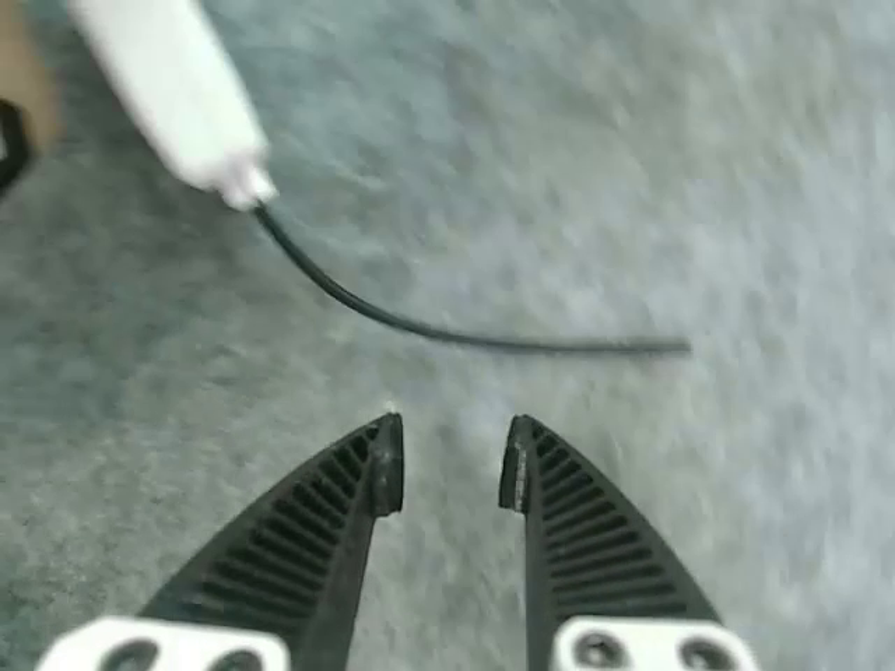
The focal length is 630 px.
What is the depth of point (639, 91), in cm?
17.6
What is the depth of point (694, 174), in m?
0.182
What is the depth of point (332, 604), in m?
0.086
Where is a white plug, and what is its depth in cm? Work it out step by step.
Position in the image: (162, 56)
Endpoints: (135, 119), (230, 64)
Apparent span = √((230 - 135)² + (119 - 64)²) = 110 px
True span ≈ 2.2 cm
Distance from the camera = focal length · true span / apparent span = 630 · 2.2 / 110 = 12.6 cm
